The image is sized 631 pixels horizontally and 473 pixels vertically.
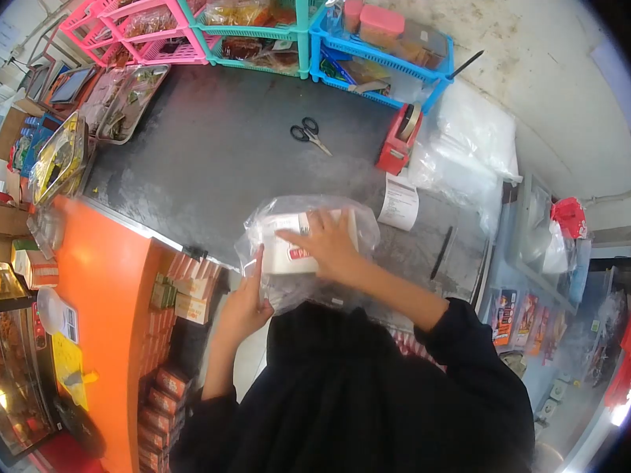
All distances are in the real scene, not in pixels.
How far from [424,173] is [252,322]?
1.574ft

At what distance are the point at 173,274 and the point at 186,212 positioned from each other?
1.141ft

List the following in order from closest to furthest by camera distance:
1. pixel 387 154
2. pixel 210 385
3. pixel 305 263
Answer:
pixel 210 385
pixel 305 263
pixel 387 154

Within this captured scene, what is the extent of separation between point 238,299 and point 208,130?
1.431 ft

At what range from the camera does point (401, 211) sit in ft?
1.61

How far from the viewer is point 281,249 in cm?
43.7

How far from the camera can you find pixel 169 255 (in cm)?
64.1

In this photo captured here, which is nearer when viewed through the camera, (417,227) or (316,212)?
(316,212)

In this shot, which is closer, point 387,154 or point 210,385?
point 210,385

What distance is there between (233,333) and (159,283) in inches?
32.36

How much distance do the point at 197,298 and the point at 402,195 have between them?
976 millimetres

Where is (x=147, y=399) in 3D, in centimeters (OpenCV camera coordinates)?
(-88.0, 87.9, 83.4)

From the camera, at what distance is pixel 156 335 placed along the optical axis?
88.9 cm

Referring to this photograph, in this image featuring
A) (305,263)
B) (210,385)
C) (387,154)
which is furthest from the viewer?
(387,154)

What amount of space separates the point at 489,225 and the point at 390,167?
12.30 inches

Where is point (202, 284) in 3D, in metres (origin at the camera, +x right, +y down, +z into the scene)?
(-0.508, 0.214, 0.993)

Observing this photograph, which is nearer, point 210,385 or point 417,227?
point 210,385

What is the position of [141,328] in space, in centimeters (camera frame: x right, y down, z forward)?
(-49.3, 26.4, 52.2)

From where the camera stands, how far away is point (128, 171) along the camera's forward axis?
20.32 inches

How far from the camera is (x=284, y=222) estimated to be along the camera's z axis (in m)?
0.43

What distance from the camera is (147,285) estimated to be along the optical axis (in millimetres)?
527

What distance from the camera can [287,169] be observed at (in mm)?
525

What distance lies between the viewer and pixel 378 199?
53.7 cm
